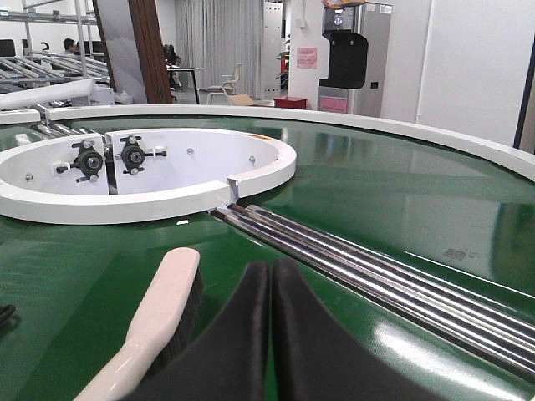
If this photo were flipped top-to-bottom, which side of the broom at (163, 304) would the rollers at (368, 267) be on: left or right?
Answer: right
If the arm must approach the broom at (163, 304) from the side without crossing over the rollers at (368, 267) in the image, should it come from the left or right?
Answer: left
